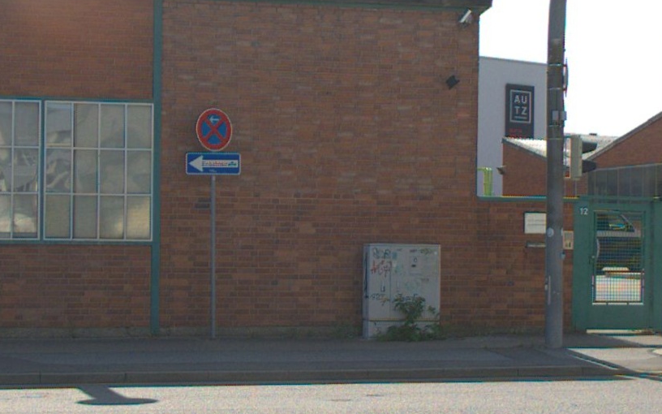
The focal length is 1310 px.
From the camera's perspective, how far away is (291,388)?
14893 millimetres

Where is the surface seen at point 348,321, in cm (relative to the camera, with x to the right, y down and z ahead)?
(26, 166, 1988)

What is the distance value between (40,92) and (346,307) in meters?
5.51

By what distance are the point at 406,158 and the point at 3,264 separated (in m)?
6.27

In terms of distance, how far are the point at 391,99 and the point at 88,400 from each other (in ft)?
27.4

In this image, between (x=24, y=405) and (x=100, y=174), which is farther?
(x=100, y=174)

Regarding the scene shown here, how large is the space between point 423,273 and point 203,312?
3380mm

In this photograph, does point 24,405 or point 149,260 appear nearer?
point 24,405

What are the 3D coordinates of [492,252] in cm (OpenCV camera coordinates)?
(253, 67, 2060)

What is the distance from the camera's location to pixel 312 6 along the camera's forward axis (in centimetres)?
2000

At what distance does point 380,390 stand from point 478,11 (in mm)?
7850

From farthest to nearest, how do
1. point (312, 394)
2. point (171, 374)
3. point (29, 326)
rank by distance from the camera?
point (29, 326) → point (171, 374) → point (312, 394)

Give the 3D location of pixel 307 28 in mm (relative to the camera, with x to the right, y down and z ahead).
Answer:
(-366, -2580, 19928)

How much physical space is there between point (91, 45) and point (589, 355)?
27.3ft

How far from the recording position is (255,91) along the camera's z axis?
1976 centimetres

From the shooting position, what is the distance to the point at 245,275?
19.7 meters

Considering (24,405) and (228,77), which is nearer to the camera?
(24,405)

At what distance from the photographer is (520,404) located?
12925 millimetres

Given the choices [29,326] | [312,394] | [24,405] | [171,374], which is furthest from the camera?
[29,326]

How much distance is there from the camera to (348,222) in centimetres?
2007

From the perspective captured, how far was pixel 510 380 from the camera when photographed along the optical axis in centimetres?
1605

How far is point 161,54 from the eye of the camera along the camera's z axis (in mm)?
19454

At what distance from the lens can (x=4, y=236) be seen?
62.3 ft
